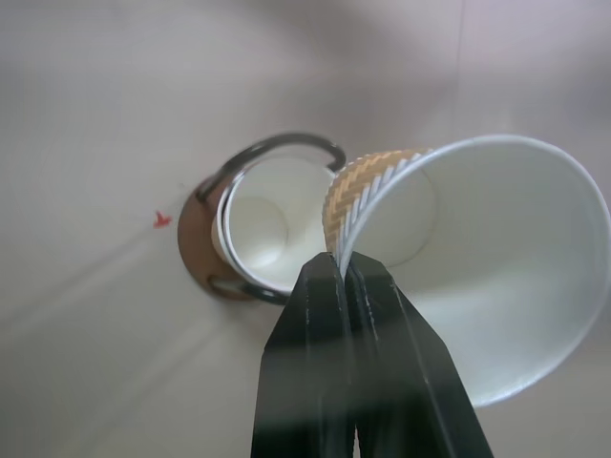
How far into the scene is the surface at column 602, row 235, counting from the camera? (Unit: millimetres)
Close to 80 mm.
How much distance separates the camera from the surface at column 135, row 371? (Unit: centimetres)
Approximately 26.0 cm.
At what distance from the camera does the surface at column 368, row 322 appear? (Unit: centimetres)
I'd say 6.7 cm.
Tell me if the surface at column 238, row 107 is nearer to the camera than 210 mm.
No
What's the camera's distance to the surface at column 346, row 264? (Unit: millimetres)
Maybe 82 mm.
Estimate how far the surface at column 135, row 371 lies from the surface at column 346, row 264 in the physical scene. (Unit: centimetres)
Roughly 23.6 cm.
